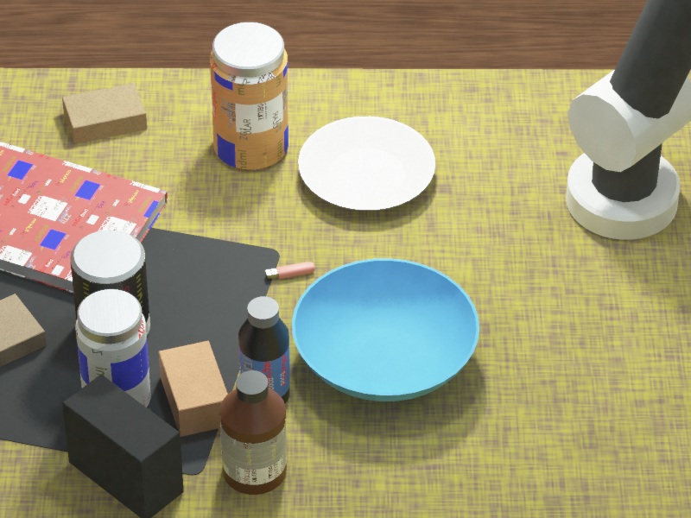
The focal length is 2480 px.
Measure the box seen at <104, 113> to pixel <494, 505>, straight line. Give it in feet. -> 2.2 ft.
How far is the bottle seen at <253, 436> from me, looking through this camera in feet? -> 7.6 ft.
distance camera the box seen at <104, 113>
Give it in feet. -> 8.9 ft.
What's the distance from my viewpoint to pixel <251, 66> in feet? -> 8.5 ft.
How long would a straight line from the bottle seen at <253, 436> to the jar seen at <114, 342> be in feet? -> 0.5 ft.
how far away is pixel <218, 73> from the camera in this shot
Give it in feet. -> 8.6 ft.
